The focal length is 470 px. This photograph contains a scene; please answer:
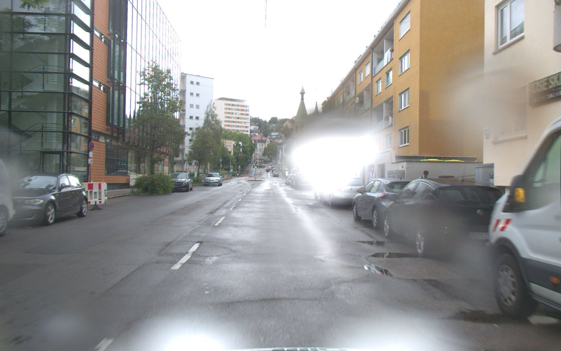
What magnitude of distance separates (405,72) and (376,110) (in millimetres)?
12135

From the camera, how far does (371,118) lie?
161 feet

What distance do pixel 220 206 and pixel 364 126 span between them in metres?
36.3

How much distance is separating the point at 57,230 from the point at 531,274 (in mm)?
10381

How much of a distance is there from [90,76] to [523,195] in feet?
96.8

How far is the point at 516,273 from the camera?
17.5 ft

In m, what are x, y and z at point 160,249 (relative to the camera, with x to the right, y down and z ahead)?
(-2.39, 1.41, 9.05)

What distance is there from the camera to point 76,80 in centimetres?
2952

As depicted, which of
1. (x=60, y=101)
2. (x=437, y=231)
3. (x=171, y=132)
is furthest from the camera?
(x=171, y=132)

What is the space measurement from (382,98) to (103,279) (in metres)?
41.1

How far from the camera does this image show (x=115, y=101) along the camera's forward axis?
3401cm

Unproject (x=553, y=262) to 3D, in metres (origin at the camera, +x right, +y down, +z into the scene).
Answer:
(2.59, 0.83, 4.56)

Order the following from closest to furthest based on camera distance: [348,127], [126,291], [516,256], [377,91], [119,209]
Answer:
[516,256]
[126,291]
[119,209]
[377,91]
[348,127]

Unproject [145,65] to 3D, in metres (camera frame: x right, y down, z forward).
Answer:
(-9.70, -7.07, 32.81)

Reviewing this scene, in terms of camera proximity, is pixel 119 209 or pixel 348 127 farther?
pixel 348 127

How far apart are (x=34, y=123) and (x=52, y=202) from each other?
1741 cm

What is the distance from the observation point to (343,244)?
1019 centimetres

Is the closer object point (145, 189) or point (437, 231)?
point (437, 231)

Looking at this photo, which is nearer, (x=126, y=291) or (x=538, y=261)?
(x=538, y=261)

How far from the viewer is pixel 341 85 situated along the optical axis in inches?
2770

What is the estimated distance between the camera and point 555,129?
4689 millimetres

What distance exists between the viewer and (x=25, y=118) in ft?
92.4

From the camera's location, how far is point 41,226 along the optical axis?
12094 mm
